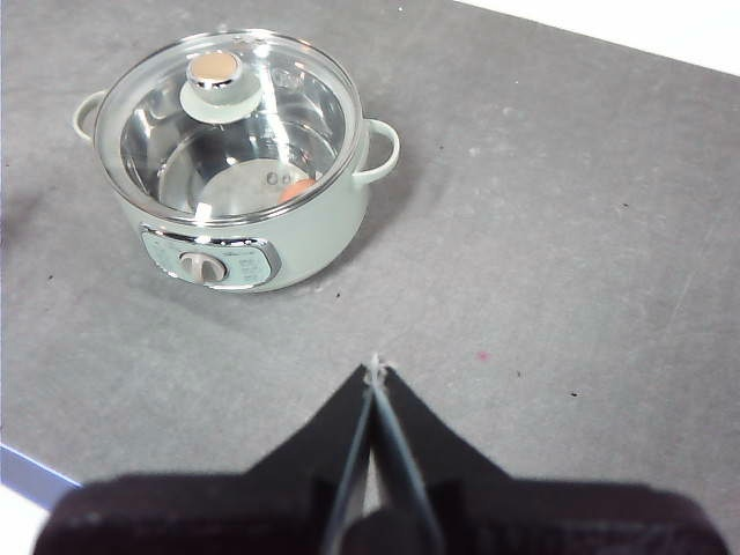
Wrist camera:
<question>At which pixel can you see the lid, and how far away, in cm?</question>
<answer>x=226, y=121, 44.1 centimeters</answer>
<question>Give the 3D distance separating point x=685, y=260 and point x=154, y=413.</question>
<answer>55.9 centimeters.</answer>
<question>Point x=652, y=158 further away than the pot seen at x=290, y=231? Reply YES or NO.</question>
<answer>YES.</answer>
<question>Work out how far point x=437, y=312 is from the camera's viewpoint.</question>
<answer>53.2 centimeters.</answer>
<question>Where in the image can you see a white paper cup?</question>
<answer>I don't see a white paper cup.</answer>
